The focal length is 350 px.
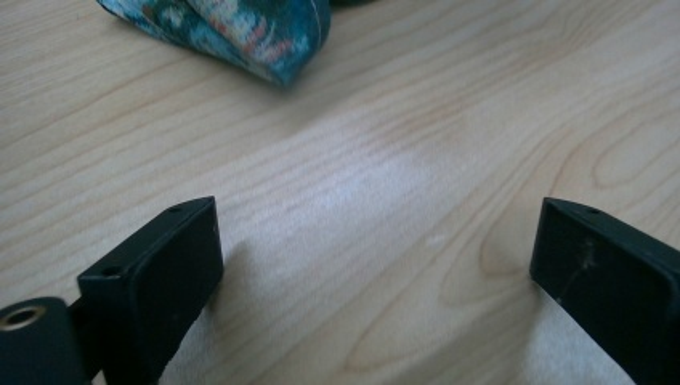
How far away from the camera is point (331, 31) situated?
0.145 metres

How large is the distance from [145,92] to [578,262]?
0.479ft

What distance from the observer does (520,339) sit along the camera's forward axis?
9.2cm

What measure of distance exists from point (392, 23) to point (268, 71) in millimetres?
65

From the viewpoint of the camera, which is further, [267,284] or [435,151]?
[435,151]

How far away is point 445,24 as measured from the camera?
0.147m

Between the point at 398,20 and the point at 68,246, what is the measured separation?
0.480 feet

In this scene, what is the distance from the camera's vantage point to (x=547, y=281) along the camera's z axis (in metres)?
0.084

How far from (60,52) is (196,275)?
0.127 meters

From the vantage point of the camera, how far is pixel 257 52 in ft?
0.359

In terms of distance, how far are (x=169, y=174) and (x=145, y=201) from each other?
0.011 m

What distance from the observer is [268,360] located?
90mm

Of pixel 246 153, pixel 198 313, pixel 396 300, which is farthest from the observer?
pixel 246 153

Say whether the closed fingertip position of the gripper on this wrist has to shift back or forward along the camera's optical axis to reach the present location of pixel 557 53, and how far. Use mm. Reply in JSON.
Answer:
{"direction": "forward", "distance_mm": 27}

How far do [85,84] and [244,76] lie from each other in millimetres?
60

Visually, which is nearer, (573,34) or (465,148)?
(465,148)

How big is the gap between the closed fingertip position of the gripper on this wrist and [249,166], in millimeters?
43

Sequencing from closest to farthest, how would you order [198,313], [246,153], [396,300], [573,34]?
1. [198,313]
2. [396,300]
3. [246,153]
4. [573,34]

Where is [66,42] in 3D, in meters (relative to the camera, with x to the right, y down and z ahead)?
(-0.112, -0.062, 0.141)

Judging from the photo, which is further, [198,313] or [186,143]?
[186,143]

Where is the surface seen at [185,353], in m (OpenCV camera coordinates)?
(-0.041, 0.042, 0.090)

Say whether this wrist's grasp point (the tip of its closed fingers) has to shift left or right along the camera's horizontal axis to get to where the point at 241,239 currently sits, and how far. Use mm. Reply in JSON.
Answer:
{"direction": "left", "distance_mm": 39}

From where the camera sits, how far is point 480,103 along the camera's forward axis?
12.8 centimetres

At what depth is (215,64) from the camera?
136mm

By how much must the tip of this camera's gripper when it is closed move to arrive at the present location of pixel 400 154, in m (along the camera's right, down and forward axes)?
(0.011, -0.021, 0.005)

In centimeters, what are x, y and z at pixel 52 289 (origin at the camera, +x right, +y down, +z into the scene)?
(-8.2, 2.7, 9.8)

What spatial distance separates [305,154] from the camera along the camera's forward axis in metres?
0.118
